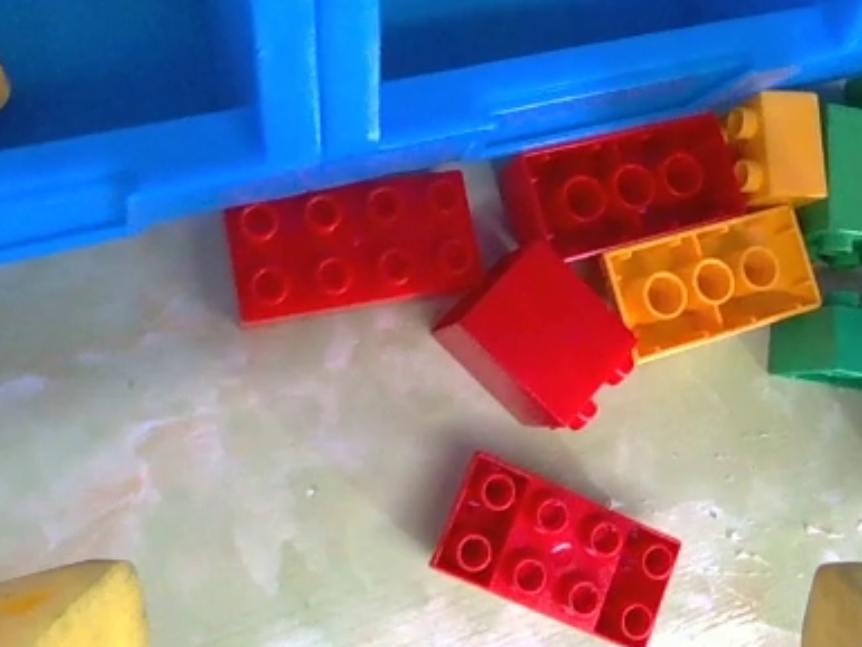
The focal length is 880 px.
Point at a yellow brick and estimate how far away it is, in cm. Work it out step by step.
Location: (773, 130)
Edge pixels: (739, 152), (820, 143)
Size in pixels = sqrt((820 - 739)^2 + (152 - 143)^2) = 81 px
Real size: about 2.3 cm
Distance from the camera = focal length * real size / size in pixels = 880 * 2.3 / 81 = 25.0 cm
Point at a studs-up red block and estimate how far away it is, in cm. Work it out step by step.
Location: (545, 547)
Edge pixels: (454, 508), (661, 596)
Size in pixels = sqrt((661 - 454)^2 + (596 - 508)^2) = 225 px
Real size: about 6.2 cm
Distance from the camera = focal length * real size / size in pixels = 880 * 6.2 / 225 = 24.2 cm
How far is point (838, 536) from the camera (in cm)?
27.4
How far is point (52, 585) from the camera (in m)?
0.081
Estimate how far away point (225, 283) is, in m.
0.236
